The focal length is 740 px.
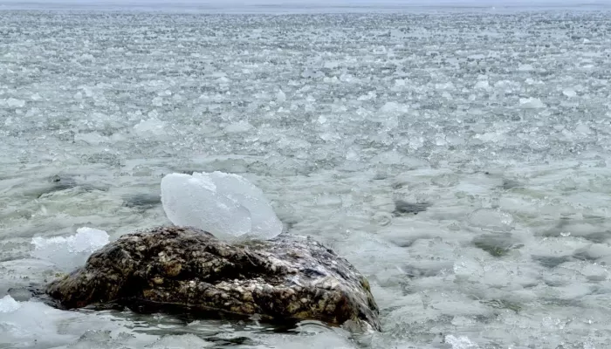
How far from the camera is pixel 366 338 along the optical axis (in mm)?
3988

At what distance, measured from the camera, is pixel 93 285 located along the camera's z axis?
427 cm

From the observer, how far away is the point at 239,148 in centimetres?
890

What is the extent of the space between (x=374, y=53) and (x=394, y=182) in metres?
14.0

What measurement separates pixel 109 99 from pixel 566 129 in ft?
23.6

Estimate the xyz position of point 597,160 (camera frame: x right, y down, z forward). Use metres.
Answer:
(3.27, -0.16, 8.28)

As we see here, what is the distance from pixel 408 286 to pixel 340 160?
3461 mm

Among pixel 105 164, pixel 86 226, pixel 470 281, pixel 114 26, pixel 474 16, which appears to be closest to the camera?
pixel 470 281

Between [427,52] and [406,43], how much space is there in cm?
366

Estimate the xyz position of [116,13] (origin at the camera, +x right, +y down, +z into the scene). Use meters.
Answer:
(-13.02, -11.09, 50.91)

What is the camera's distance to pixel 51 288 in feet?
14.7

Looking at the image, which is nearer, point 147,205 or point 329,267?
point 329,267

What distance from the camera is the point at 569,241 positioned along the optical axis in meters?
5.86

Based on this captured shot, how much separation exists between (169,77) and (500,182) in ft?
31.8

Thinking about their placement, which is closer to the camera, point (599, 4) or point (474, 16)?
point (474, 16)

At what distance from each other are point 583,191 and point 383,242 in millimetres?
2459

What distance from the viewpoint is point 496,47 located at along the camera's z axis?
2292 cm

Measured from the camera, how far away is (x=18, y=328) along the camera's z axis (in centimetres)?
383

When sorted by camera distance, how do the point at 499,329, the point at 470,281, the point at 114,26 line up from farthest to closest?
1. the point at 114,26
2. the point at 470,281
3. the point at 499,329

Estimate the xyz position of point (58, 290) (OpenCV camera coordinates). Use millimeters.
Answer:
(-1467, 688, 4398)

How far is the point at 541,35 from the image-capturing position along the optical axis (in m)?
28.2

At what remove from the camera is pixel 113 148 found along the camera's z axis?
8773mm
